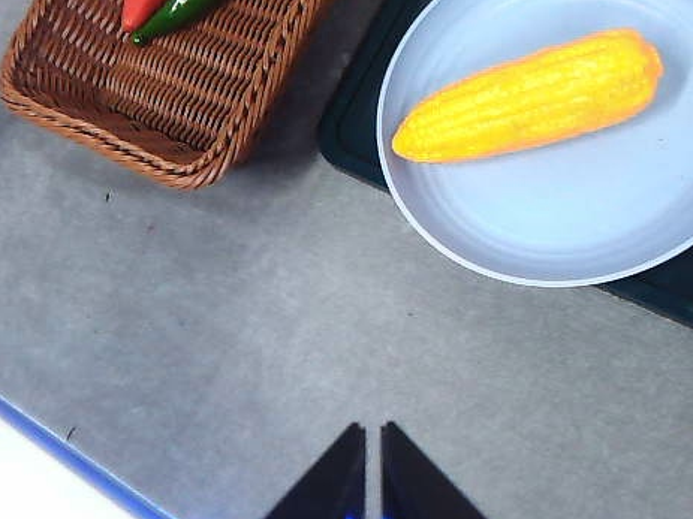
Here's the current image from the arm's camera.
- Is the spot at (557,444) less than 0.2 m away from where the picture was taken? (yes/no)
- no
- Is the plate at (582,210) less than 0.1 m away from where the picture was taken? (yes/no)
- no
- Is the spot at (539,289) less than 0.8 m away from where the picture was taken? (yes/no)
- yes
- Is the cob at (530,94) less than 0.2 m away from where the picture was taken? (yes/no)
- no
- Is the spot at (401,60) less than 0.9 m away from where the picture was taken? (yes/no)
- yes
